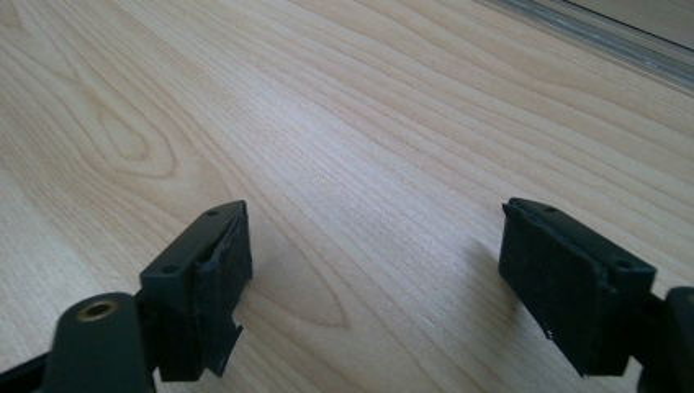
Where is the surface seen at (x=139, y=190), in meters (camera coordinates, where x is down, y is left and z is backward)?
(-0.002, 0.068, -0.117)

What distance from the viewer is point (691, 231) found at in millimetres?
109

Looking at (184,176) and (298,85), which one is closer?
(184,176)

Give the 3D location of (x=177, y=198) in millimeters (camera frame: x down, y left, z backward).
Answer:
(1, 55, -116)

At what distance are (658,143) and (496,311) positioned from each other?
91mm

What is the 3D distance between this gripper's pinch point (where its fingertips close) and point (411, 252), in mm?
16

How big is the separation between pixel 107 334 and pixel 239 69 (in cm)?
11.9

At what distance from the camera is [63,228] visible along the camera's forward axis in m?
0.11

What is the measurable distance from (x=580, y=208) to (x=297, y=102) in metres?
0.10

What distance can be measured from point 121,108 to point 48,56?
51 mm

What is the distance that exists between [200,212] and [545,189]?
11.3 centimetres

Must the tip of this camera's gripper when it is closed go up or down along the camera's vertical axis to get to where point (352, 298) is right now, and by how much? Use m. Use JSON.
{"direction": "down", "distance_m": 0.022}

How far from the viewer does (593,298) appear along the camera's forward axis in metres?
0.06

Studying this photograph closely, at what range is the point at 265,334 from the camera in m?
0.10

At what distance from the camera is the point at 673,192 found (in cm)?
11.6

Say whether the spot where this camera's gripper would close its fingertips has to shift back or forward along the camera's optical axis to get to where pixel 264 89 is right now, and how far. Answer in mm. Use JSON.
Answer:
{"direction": "forward", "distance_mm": 28}

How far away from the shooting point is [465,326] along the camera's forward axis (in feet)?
0.31

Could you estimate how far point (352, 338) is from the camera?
0.310ft

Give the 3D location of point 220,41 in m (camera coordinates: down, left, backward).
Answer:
(-0.068, 0.055, -0.155)

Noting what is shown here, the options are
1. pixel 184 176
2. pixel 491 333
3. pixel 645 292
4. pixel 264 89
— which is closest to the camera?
pixel 645 292

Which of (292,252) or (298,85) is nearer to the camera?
(292,252)

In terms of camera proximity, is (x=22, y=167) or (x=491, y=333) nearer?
(x=491, y=333)

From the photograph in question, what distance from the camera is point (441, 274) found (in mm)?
103

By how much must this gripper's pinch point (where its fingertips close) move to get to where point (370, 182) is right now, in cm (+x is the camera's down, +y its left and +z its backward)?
(-1.1, 0.1, -0.6)

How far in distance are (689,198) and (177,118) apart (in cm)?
17.8

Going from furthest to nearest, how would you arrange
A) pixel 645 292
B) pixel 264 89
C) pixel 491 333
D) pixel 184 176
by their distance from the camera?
pixel 264 89, pixel 184 176, pixel 491 333, pixel 645 292

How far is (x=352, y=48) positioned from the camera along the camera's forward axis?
0.501 feet
